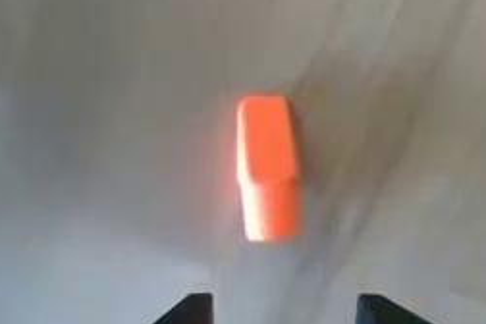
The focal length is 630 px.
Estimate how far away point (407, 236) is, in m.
0.119
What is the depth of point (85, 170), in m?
0.111
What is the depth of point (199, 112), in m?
0.108
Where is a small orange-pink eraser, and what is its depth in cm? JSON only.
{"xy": [269, 166], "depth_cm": 10.5}
